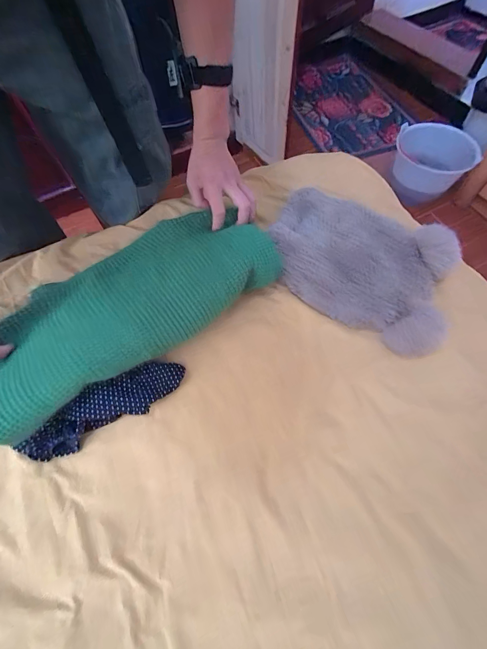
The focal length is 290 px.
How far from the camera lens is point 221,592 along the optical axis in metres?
0.32

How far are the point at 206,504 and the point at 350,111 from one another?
1832mm

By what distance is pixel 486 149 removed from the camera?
1.07 m

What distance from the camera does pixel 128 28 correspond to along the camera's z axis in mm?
408

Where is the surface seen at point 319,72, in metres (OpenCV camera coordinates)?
(0.412, -1.367, 1.594)

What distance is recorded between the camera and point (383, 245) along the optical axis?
469 mm

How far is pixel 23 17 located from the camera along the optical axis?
32.5 centimetres

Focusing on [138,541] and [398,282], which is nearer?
[138,541]

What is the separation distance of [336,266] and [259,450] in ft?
0.97

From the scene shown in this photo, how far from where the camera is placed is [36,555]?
342mm

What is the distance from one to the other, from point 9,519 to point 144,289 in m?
0.35

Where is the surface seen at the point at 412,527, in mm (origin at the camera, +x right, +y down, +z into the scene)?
(198, 239, 346)

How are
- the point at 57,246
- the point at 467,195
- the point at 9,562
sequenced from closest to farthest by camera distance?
the point at 9,562 → the point at 57,246 → the point at 467,195

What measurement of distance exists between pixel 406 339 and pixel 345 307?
0.09 metres

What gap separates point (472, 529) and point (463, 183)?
1314 mm

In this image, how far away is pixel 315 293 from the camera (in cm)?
45.7

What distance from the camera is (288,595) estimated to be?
0.32m

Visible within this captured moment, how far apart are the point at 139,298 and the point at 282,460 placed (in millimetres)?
339

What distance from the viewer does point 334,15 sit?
1480 millimetres

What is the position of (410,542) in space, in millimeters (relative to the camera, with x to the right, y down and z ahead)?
(192, 250, 338)

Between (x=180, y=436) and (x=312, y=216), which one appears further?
(x=312, y=216)

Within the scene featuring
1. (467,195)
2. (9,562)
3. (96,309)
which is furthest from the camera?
(467,195)

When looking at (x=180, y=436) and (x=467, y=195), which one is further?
(x=467, y=195)
